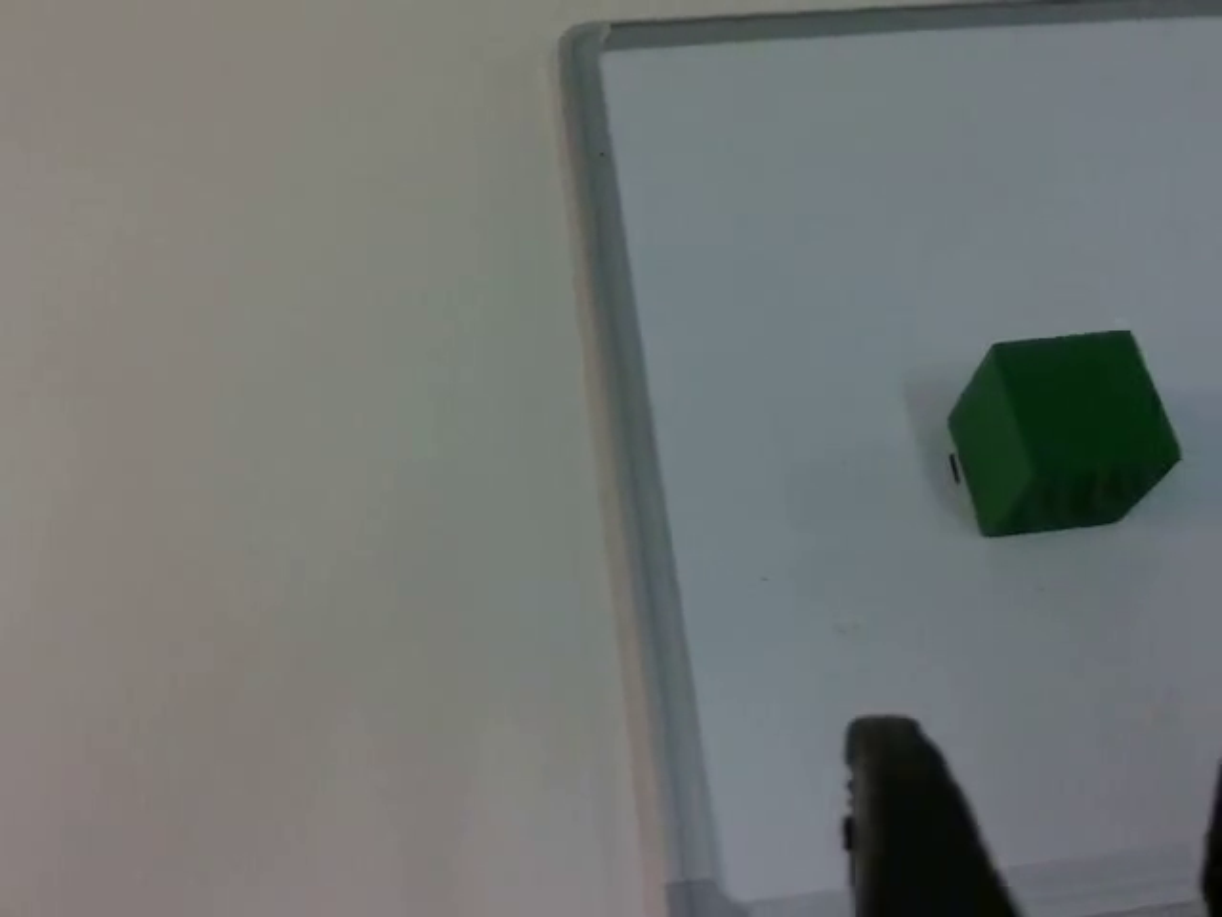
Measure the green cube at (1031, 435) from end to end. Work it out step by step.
Real size: about 7.0 cm
Edge pixels: (953, 445), (1168, 419)
Size in pixels = sqrt((1168 - 953)^2 + (445 - 419)^2) = 217 px
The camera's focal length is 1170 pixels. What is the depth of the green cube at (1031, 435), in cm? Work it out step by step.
Depth = focal length * real size / size in pixels = 1170 * 7.0 / 217 = 37.7 cm
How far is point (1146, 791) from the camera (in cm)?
37.0
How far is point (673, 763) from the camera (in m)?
0.366
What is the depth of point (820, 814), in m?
0.361
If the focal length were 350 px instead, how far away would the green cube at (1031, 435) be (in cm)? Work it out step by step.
Depth = focal length * real size / size in pixels = 350 * 7.0 / 217 = 11.3 cm
